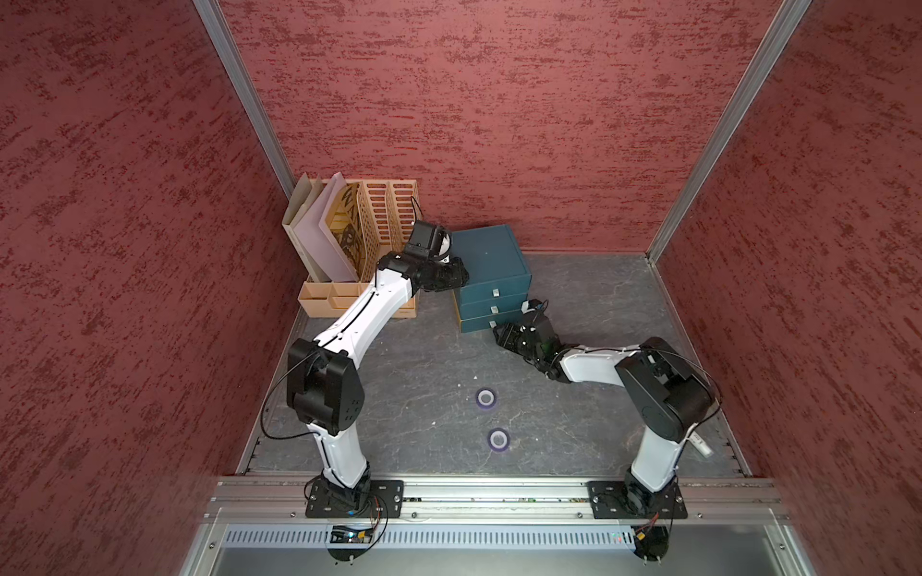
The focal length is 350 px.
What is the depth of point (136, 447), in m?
0.584
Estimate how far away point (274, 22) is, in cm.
74.8
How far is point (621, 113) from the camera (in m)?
0.891
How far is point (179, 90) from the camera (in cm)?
66.5
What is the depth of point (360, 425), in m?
0.863
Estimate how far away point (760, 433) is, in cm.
81.3
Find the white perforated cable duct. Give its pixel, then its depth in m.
(323, 536), 0.718 m
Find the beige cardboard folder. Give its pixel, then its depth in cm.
(306, 192), 97.5 cm
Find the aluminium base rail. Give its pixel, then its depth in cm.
(435, 501), 76.9 cm
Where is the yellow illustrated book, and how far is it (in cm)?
(341, 222), 98.7 cm
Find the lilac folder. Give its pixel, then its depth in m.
(306, 227), 0.901 m
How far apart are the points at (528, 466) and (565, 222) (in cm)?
75.5
